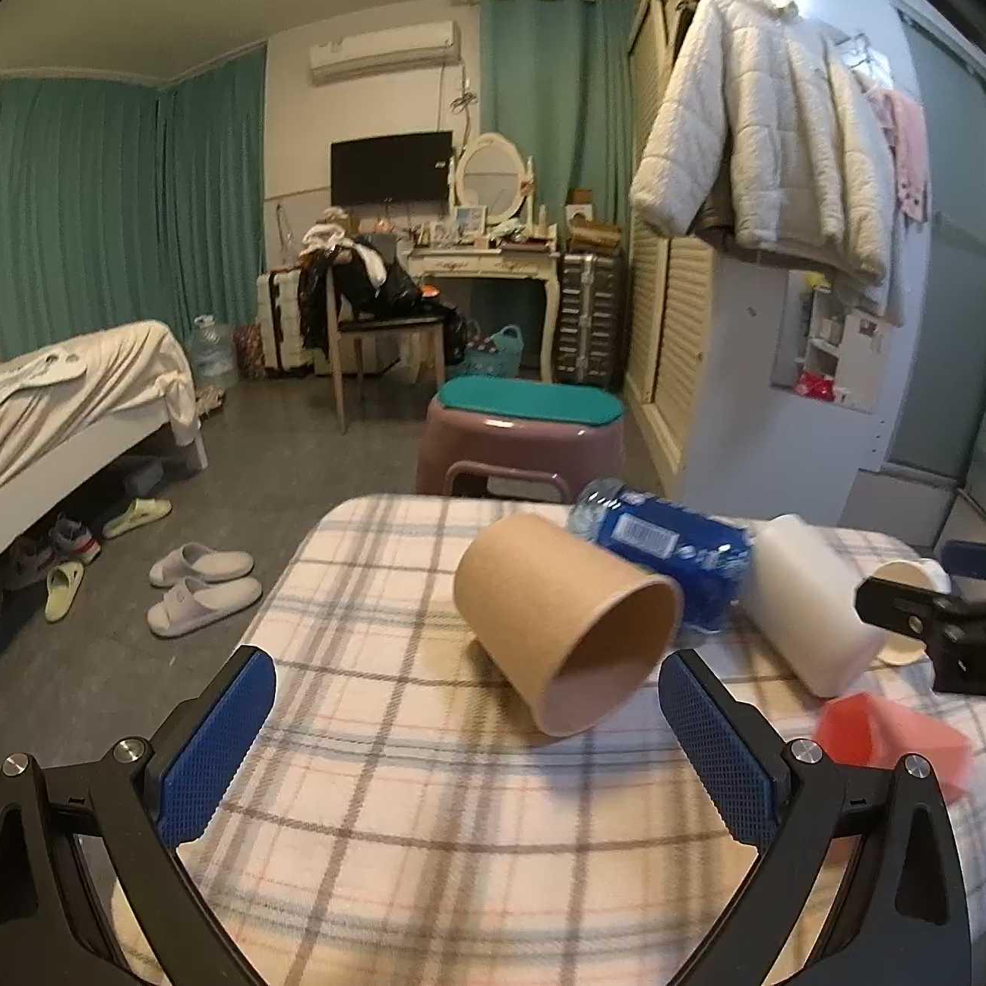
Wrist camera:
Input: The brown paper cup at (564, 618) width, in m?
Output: 0.076 meters
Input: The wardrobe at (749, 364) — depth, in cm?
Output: 98.2 centimeters
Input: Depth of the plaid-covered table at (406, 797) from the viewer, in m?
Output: 0.181 meters
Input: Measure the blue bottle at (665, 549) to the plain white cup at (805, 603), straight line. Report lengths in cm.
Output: 9.1 centimeters
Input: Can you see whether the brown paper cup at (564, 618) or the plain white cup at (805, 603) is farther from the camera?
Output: The plain white cup
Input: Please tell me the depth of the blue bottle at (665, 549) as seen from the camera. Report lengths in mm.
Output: 243 millimeters
